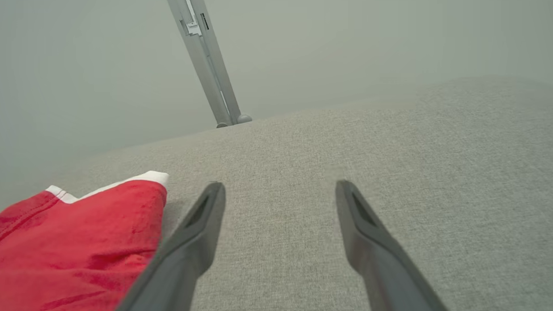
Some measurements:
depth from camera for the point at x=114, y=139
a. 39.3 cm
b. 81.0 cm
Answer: b
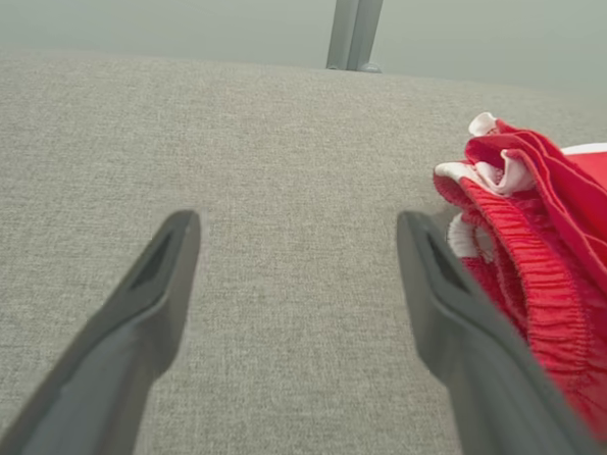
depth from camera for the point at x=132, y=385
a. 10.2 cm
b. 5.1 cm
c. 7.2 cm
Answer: c
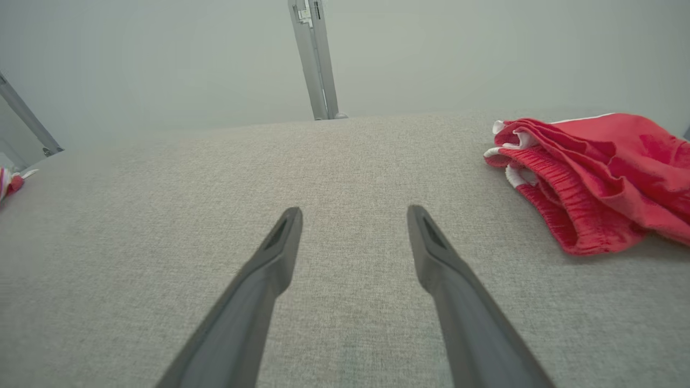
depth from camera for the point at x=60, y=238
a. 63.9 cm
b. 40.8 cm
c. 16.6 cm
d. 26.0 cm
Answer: d
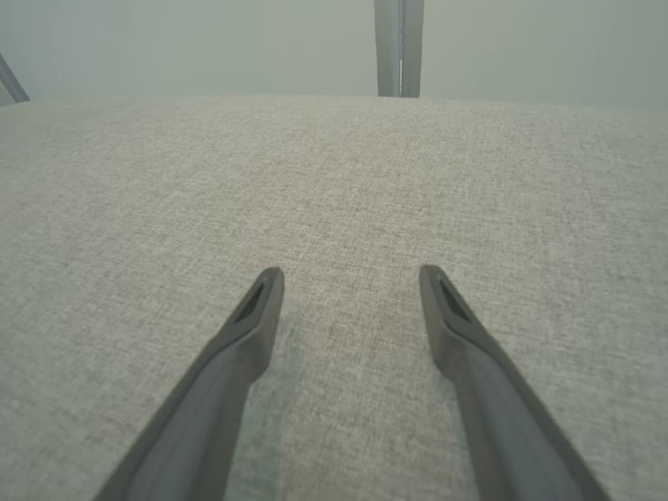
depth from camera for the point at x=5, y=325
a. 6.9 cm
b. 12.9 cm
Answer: b
